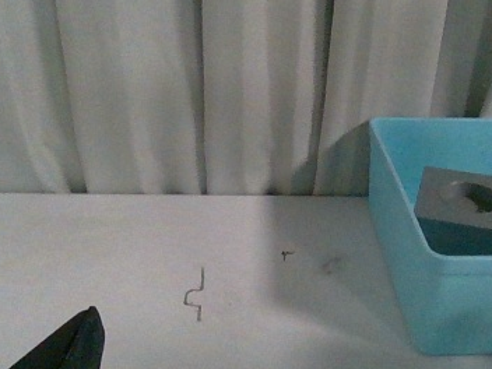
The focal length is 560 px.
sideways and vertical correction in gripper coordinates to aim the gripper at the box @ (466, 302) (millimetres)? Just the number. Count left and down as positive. (-131, 191)
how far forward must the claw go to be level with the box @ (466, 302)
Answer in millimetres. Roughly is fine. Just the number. 226
